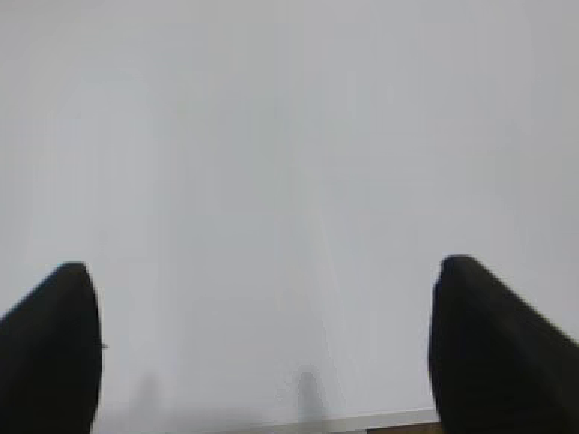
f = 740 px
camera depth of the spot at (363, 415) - 27.6 centimetres
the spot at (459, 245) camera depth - 31.9 centimetres
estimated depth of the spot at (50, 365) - 9.6 centimetres
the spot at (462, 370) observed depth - 10.8 centimetres
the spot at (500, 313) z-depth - 9.9 centimetres
